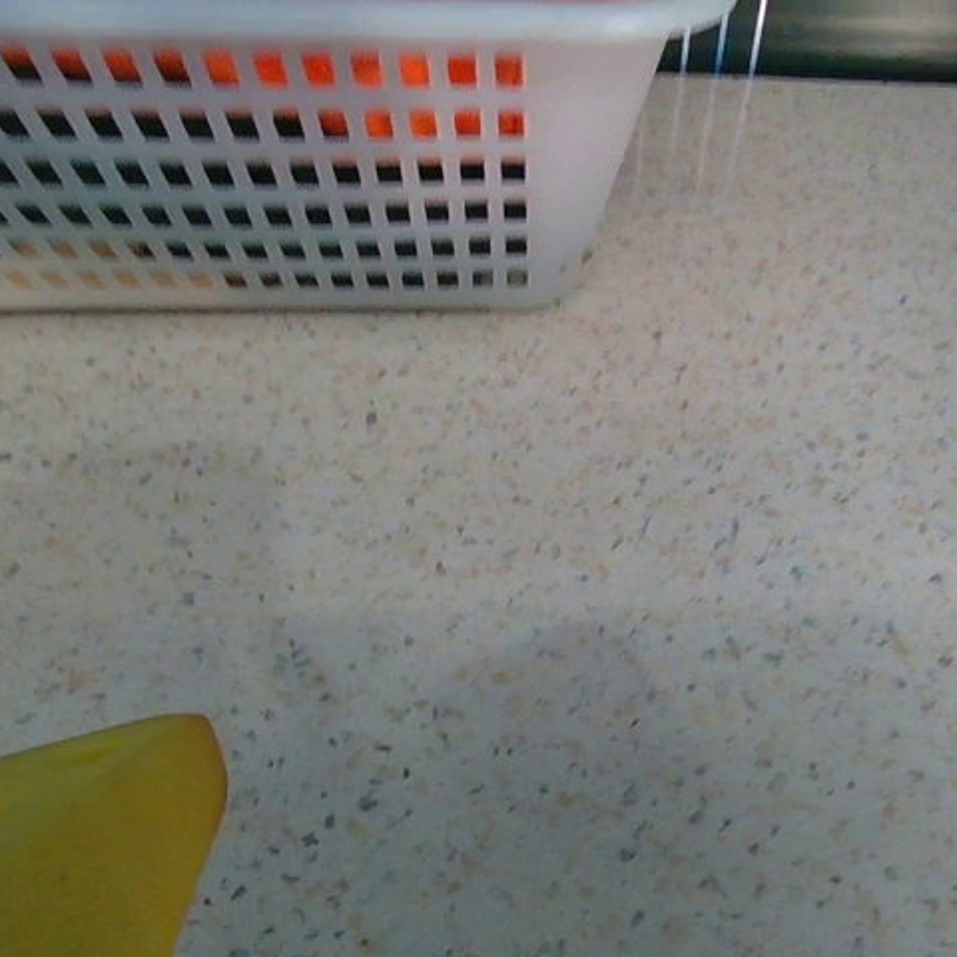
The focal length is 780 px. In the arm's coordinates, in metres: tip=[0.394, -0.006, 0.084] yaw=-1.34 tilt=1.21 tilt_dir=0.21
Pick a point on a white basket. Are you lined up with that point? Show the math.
White basket: pixel (377, 154)
Spot straight below the gripper: (582, 912)
Offset right in the image: about -0.055 m
Offset up in the image: about 0.145 m
Image right, in the arm's axes = (cos(yaw), sin(yaw)) = (cos(-1.34), sin(-1.34)) = (0.229, -0.973)
Image up, in the arm's axes = (-sin(yaw), cos(yaw)) = (0.973, 0.229)
Move = offset right * image right + offset up * image up = -0.055 * (0.229, -0.973) + 0.145 * (0.973, 0.229) = (0.128, 0.087) m
Goal = tip + move = (0.394, -0.006) + (0.128, 0.087) = (0.522, 0.081) m
Length of the move = sqrt(0.128^2 + 0.087^2) = 0.155 m
Lined up (within 0.02 m)? 0.155 >= 0.02, so no
